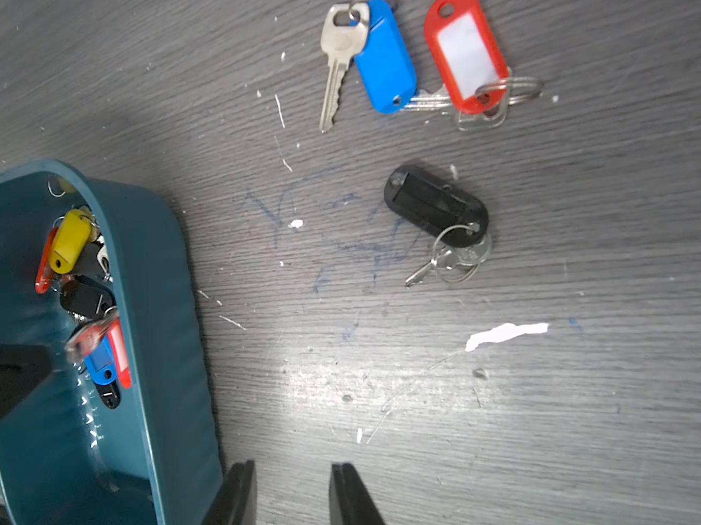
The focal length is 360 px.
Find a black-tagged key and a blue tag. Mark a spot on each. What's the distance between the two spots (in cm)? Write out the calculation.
Black-tagged key: pixel (427, 200), depth: about 16.7 cm
Blue tag: pixel (384, 59), depth: about 16.2 cm
Gap in the image plane: about 6.2 cm
Depth gap = 16.7 - 16.2 = 0.5 cm
Total distance = sqrt(gap in the image plane^2 + depth gap^2) = sqrt(6.2^2 + 0.5^2) = 6.2 cm
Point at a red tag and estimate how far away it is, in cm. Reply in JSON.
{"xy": [463, 46], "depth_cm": 14.9}
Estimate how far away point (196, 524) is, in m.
0.21
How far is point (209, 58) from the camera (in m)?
0.21
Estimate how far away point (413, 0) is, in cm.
15.9
